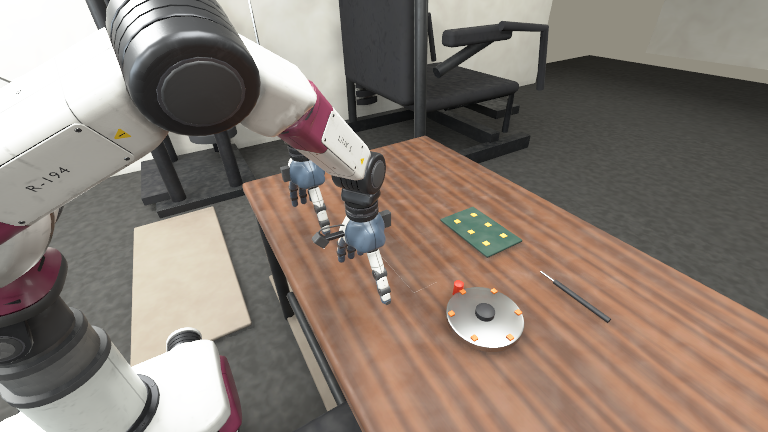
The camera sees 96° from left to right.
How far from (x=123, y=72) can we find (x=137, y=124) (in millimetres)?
40

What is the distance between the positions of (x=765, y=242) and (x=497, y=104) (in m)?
2.168

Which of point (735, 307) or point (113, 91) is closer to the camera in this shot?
point (113, 91)

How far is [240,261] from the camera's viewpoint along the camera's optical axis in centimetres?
204.1

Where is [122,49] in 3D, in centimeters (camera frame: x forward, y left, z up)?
(25.3, 19.0, 12.1)

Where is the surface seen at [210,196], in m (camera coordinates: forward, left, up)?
(2.546, 1.266, 0.142)

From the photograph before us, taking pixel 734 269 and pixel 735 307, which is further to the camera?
pixel 734 269

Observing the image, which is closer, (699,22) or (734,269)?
(734,269)

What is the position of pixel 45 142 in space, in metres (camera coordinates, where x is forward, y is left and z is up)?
(0.254, 0.247, 0.054)

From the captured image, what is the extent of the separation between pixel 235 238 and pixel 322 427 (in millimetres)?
1759

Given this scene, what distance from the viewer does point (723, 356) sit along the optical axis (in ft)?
2.187

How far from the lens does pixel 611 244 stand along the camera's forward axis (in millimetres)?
944

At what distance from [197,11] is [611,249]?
1028mm

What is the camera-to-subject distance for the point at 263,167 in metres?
3.048

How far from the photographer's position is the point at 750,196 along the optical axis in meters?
2.460

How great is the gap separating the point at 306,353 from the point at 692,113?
15.580 ft

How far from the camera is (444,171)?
1.317 m

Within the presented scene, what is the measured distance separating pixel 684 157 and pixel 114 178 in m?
4.854

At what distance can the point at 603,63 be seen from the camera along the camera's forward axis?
19.610 feet

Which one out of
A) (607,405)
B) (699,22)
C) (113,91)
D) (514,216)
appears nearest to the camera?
(113,91)

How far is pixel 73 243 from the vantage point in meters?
2.227

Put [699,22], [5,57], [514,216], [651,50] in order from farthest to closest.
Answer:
1. [651,50]
2. [699,22]
3. [5,57]
4. [514,216]

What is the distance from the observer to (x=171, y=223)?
233.6cm
